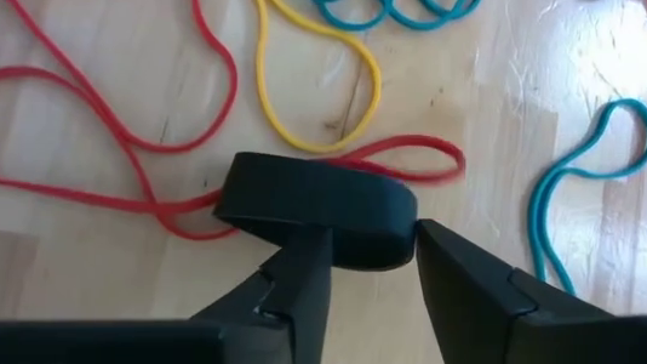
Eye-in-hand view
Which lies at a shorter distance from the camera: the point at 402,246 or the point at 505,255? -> point at 402,246
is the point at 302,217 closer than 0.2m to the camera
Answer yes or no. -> Yes
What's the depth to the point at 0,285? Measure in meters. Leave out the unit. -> 0.105
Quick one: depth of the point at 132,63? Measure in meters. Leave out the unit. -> 0.114
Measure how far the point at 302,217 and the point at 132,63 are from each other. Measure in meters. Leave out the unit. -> 0.066
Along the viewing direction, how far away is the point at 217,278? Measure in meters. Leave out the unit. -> 0.119
